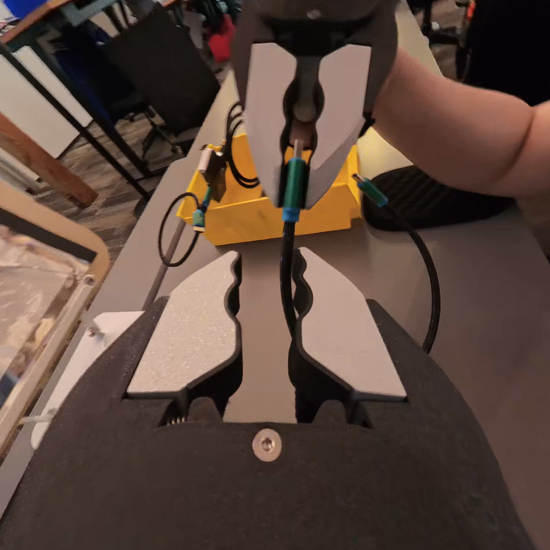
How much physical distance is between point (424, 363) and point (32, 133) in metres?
5.752

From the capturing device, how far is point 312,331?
0.081 metres

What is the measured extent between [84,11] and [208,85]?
49.80 inches

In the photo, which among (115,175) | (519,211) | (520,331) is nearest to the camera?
(520,331)

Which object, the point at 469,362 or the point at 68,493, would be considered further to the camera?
the point at 469,362

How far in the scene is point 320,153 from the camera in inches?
5.18

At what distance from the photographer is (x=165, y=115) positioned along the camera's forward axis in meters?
1.171

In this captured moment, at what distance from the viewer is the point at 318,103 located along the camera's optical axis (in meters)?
0.146

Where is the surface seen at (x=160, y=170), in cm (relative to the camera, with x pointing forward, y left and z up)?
(239.7, 111.0, 102.2)

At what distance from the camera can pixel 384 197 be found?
24.2cm

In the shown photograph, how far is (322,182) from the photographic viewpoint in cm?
13.5

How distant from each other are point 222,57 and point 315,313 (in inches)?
199.37

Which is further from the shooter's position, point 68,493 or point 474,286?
point 474,286

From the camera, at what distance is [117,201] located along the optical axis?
2450 mm

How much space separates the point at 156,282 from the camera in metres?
0.504

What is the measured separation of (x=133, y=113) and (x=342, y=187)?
2.958 m

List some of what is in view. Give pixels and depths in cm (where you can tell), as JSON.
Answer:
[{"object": "black cable", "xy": [285, 261]}, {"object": "grey table", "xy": [472, 294], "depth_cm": 29.9}, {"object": "plug", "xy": [295, 181], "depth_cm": 13.1}, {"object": "small switch", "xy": [212, 171], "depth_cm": 38.2}, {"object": "yellow bin", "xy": [256, 216], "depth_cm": 40.0}]

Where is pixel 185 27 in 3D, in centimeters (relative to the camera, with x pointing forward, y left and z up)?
(340.9, 124.9, 347.9)
